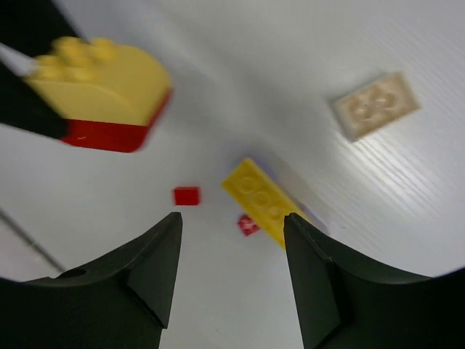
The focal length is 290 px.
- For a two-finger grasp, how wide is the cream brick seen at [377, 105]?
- Around 1.3 inches.
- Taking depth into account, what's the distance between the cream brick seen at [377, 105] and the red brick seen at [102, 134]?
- Around 7.5 inches.
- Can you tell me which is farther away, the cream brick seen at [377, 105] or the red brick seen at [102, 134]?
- The cream brick.
